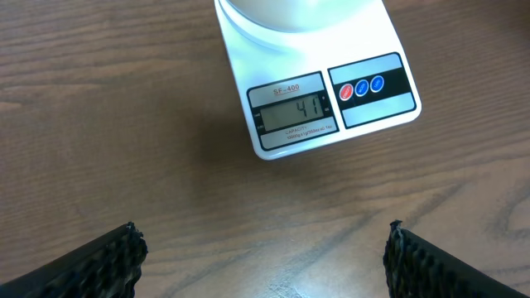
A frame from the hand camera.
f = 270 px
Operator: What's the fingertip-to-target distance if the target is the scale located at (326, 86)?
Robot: 16.9 centimeters
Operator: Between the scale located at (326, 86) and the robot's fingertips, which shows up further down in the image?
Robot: the robot's fingertips
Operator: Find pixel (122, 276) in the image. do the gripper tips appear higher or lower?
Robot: higher
